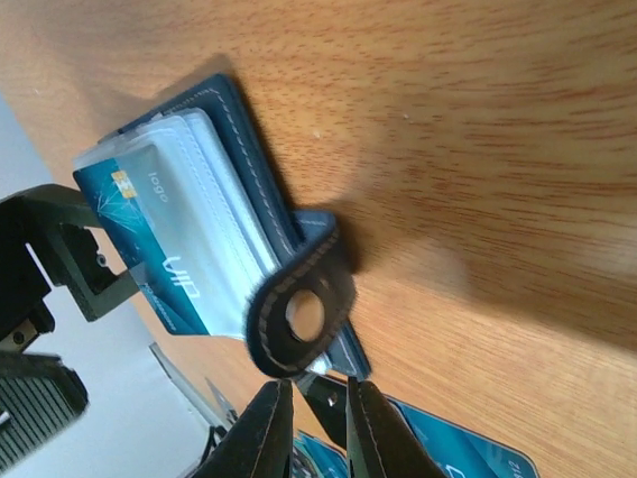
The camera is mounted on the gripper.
Question: Find which of the spot at pixel (582,454) and the spot at pixel (185,70) lies farther from the camera.
1: the spot at pixel (582,454)
2: the spot at pixel (185,70)
Answer: 2: the spot at pixel (185,70)

Question: From the camera, how far is the spot at pixel (491,396)?
1: 101 mm
2: 36 mm
3: 51 mm
4: 72 mm
Answer: 1: 101 mm

Question: What's the z-distance of the spot at pixel (278,232) from the camera?
1: 121 mm
2: 86 mm
Answer: 1: 121 mm

Question: distance camera the spot at pixel (231,221)
1: 90 mm
2: 194 mm
3: 61 mm
4: 132 mm
Answer: 4: 132 mm

Question: Work out how far the spot at pixel (590,327) is from the camera's viewpoint.
1: 143 mm
2: 71 mm
Answer: 2: 71 mm

Question: The spot at pixel (175,442) is how far from the camera?
1: 1469 mm
2: 806 mm
Answer: 2: 806 mm

Question: How far is it from the spot at pixel (491,396) over to the spot at pixel (231,221)?
1: 41 mm
2: 84 mm
Answer: 2: 84 mm

